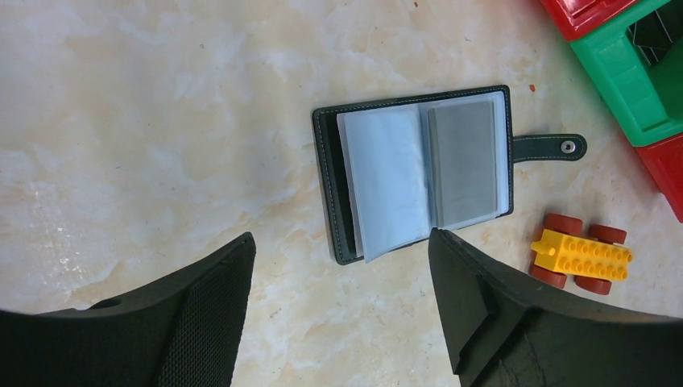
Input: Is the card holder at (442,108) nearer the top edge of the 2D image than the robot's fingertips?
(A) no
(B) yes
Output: (B) yes
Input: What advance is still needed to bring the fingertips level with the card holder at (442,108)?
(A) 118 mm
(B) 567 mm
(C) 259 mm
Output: (A) 118 mm
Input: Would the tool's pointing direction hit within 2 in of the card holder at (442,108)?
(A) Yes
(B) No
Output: (B) No
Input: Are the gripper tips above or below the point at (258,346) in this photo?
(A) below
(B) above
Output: (B) above
